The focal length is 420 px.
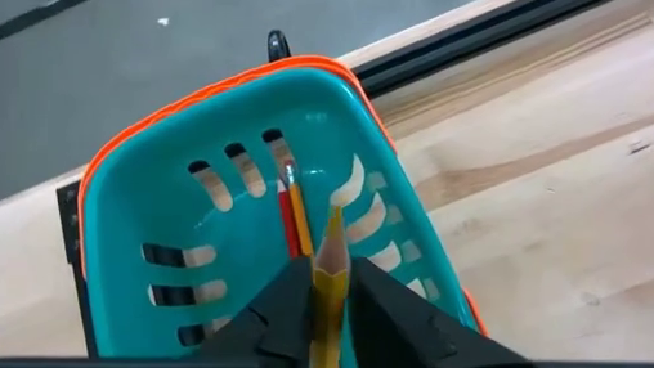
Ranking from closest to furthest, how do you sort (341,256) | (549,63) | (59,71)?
(341,256) → (549,63) → (59,71)

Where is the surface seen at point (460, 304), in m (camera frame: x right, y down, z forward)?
(0.056, 0.051, 0.177)

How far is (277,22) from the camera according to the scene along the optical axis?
55.30 inches

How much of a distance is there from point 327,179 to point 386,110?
0.070 metres

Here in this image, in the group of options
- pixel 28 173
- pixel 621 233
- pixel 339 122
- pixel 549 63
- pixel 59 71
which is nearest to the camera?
pixel 339 122

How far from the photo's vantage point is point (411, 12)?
4.408ft

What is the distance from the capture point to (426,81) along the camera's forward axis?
32.1 centimetres

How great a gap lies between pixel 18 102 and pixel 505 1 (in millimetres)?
1689

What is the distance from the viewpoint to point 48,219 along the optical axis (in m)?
0.321

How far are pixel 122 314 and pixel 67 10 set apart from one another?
1776mm

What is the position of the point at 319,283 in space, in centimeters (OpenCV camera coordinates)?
(-0.2, 2.4, 9.7)

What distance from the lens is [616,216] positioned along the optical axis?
0.901 feet

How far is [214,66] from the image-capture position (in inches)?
54.52

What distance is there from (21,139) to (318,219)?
5.053 feet

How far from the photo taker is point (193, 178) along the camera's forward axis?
277 millimetres

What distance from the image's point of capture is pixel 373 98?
12.62 inches

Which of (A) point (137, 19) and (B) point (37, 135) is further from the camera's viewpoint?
(A) point (137, 19)

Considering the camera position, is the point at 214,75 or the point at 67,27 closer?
the point at 214,75

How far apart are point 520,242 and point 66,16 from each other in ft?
5.983

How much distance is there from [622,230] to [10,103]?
5.931 feet

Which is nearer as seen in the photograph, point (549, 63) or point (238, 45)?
point (549, 63)

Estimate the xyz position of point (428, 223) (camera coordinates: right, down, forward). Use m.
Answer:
(0.044, 0.018, 0.186)

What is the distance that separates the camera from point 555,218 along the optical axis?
278mm
